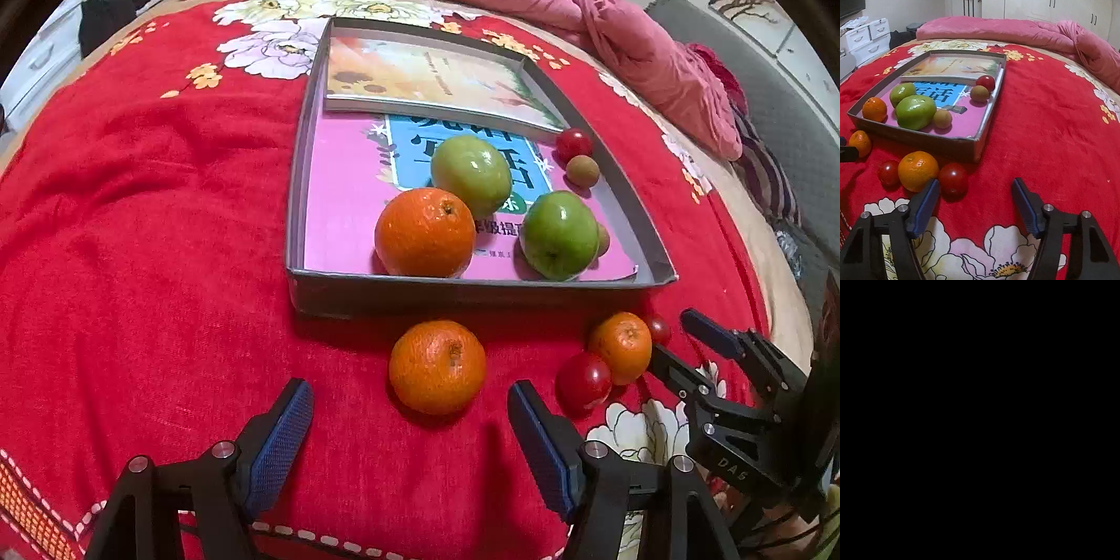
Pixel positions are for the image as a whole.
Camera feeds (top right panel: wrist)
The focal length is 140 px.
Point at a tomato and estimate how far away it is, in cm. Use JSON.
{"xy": [953, 181], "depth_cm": 11.5}
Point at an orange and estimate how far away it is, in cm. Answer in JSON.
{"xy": [917, 170], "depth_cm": 11.5}
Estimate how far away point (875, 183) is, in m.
0.126
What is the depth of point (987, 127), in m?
0.155
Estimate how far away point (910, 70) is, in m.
0.275
